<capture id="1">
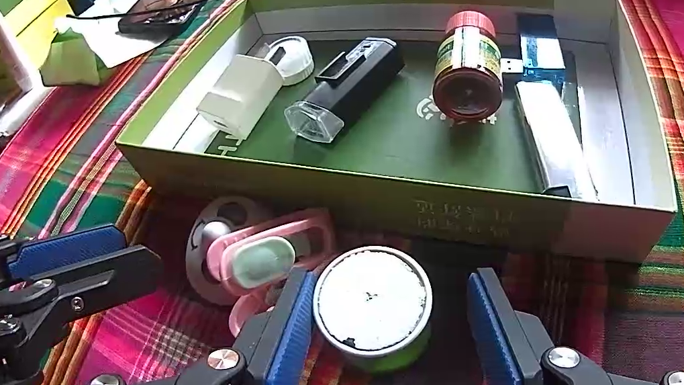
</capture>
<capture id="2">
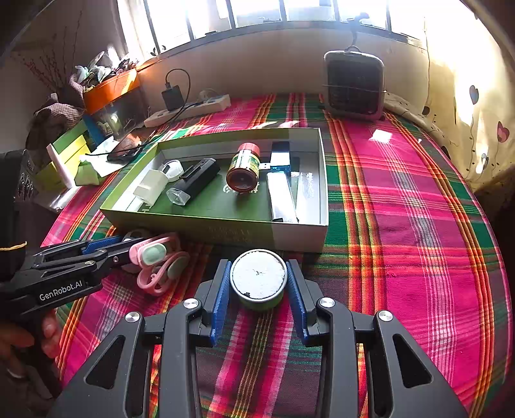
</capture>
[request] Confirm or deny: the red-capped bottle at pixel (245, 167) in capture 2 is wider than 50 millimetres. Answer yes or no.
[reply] no
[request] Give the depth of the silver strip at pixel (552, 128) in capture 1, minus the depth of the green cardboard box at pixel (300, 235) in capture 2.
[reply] 33 millimetres
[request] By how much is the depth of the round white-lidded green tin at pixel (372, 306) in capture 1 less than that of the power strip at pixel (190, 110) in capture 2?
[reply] 321 millimetres
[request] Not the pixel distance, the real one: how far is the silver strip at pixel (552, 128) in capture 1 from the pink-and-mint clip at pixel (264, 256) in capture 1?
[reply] approx. 127 millimetres
